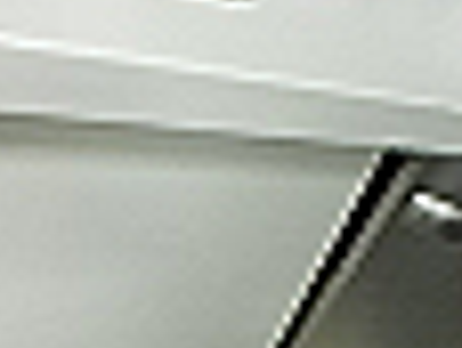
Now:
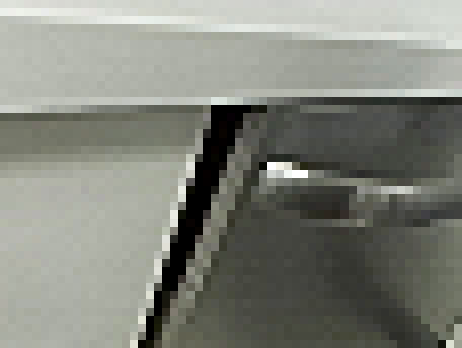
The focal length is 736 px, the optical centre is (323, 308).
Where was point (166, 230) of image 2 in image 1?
[338, 230]
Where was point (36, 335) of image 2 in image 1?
[235, 285]
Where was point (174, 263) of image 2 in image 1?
[339, 255]
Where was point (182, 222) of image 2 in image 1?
[351, 227]
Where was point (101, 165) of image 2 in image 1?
[305, 177]
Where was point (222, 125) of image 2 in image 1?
[394, 163]
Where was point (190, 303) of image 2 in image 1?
[344, 287]
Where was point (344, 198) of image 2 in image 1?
out of view
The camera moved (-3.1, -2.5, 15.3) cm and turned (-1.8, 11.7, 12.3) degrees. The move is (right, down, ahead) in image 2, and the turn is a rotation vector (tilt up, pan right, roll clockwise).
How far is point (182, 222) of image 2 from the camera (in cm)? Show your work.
Match in image 1: (351, 227)
Lens distortion: small
Without the rotation = (351, 227) rotated by (1.8, -11.7, -12.3) degrees = (180, 214)
Disparity in y = 214 - 222 = -8 px, too small to triangulate
Depth ≈ 45.4 cm
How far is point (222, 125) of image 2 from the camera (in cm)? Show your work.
Match in image 1: (394, 163)
Lens distortion: small
Without the rotation = (394, 163) rotated by (1.8, -11.7, -12.3) degrees = (209, 142)
Disparity in y = 142 - 125 = 17 px
Pixels from centre = 142 - 308 = -166 px
Depth = (focal length × move down - pixels from centre × move ahead) / disparity = (736 × (-2.5) - (-166) × 15.3) / 17 = (-1840 - (-2539.8)) / 17 = 699.8 / 17 = 41.2 cm
